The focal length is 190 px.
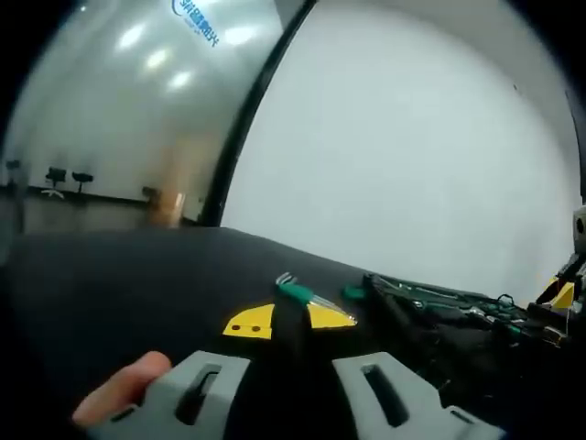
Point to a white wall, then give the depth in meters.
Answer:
(412, 147), 0.580 meters

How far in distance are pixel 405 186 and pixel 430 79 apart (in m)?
0.592

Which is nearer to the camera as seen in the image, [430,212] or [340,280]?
[340,280]

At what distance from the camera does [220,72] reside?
437 mm

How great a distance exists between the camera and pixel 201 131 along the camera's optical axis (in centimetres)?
49.2

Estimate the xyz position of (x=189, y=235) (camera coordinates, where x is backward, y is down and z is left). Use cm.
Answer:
(-38.1, 3.3, 23.7)

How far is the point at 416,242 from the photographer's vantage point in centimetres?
58.0

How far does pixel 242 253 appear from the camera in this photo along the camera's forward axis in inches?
14.99

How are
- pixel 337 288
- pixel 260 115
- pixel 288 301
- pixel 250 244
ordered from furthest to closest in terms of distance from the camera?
pixel 260 115, pixel 250 244, pixel 337 288, pixel 288 301

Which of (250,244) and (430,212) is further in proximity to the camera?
(430,212)

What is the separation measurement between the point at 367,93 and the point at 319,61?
269 mm

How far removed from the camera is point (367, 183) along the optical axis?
609mm

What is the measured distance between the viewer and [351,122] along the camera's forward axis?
0.617 m

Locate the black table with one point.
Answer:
[111,275]

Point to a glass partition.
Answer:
(138, 101)

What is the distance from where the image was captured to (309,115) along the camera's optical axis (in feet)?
2.103

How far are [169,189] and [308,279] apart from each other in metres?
0.432

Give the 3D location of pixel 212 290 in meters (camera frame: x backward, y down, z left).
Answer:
(-0.191, 0.077, 0.093)

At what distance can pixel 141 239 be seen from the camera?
9.74 inches

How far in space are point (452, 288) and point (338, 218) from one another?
1.836ft
